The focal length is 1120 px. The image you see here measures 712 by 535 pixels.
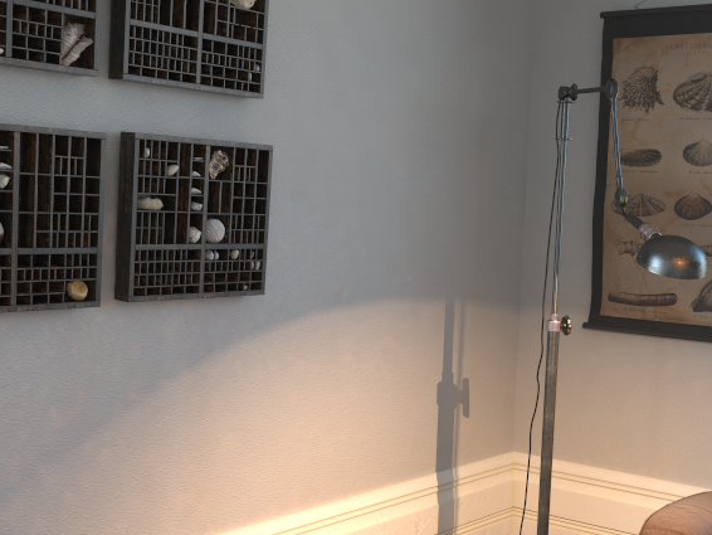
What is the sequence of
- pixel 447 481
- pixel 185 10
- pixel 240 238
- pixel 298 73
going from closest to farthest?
pixel 185 10, pixel 240 238, pixel 298 73, pixel 447 481

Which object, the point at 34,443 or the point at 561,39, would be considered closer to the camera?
the point at 34,443

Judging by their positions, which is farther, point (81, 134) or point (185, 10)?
point (185, 10)

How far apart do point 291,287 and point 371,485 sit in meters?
0.78

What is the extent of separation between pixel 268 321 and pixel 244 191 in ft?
1.36

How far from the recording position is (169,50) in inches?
112

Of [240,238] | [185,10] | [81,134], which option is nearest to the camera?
[81,134]

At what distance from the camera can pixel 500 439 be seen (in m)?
4.25

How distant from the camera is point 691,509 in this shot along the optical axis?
110 inches

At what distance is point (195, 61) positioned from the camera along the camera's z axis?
293 centimetres

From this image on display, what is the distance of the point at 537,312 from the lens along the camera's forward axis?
13.9ft

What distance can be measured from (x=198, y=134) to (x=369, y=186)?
72cm

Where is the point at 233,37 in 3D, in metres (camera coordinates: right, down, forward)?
(-0.32, -0.61, 3.07)

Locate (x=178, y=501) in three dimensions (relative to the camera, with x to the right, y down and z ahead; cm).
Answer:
(-48, 64, 304)

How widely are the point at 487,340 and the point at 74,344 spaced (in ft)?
5.92

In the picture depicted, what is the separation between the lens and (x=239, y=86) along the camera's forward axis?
3054 mm

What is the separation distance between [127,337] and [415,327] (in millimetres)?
1201

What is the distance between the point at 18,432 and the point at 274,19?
1.34 metres

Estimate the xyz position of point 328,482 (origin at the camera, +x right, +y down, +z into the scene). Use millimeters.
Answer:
(-86, 679, 3504)

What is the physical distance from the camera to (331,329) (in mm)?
3469

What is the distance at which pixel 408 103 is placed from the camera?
3.68m

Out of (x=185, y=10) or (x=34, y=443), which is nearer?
(x=34, y=443)

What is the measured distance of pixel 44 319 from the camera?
2697mm
